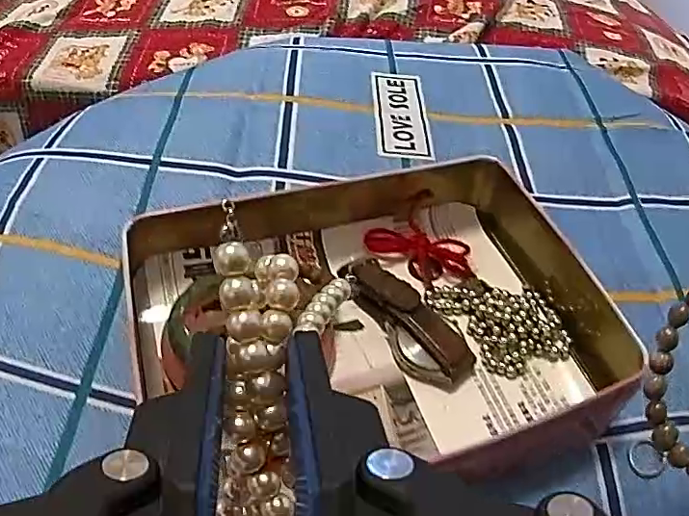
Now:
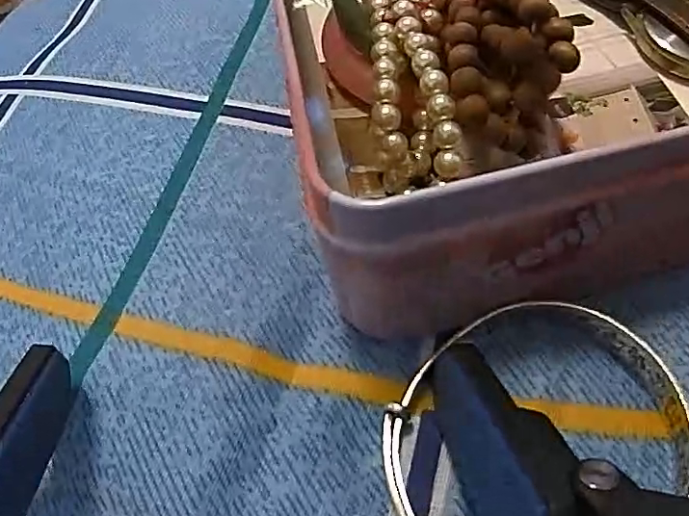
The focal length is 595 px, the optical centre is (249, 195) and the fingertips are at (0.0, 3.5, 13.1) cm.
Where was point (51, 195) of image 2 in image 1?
out of view
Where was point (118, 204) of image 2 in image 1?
[23, 463]
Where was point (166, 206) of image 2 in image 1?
[57, 468]
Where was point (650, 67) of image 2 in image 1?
[399, 369]
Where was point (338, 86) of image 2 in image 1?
[170, 381]
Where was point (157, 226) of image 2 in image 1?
[52, 482]
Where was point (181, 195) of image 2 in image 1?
[66, 461]
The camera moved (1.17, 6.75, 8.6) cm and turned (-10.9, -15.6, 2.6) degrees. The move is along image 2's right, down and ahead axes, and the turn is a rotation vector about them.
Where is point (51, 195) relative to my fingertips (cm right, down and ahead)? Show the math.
In image 1: out of view, so can't triangulate
Estimated depth ~ 17.0 cm
Right of the camera ~ -5.9 cm
Down from the camera ~ 0.0 cm
Offset = (right, down, depth) - fingertips = (-5.9, 0.0, 17.0) - (0.0, 3.5, 13.1) = (-5.9, -3.5, 3.9) cm
Between the fingers? no
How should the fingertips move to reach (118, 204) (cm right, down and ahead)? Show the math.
In image 1: (23, 463)
Lens distortion: too large to triangulate
Estimated depth ~ 16.4 cm
Right of the camera = (x - centre x) * depth / focal length = (118 - 249) * 16.4 / 595 = -3.6 cm
Down from the camera = (y - centre y) * depth / focal length = (204 - 195) * 16.4 / 595 = 0.2 cm
Offset = (right, down, depth) - fingertips = (-3.6, 0.2, 16.4) - (0.0, 3.5, 13.1) = (-3.6, -3.3, 3.3) cm
Between the fingers? no
